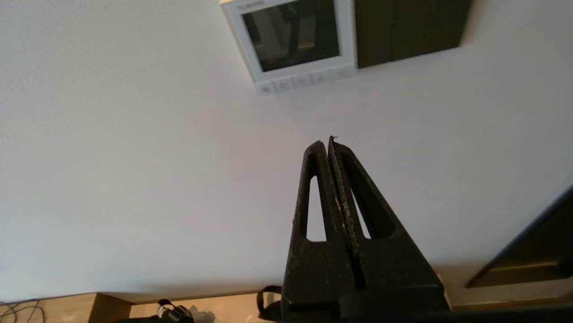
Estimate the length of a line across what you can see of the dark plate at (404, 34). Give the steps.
True span: about 9.2 cm
Endpoints: (356, 34), (463, 34)
Span in pixels = 463 - 356 = 107 px
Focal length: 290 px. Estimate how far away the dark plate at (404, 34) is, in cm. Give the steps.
Depth = focal length * true span / span in pixels = 290 * 9.2 / 107 = 24.9 cm
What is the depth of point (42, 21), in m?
0.223
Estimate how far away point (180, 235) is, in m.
0.503
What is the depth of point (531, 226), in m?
0.518
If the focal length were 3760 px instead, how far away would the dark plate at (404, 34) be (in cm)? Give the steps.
Depth = focal length * true span / span in pixels = 3760 * 9.2 / 107 = 323.3 cm
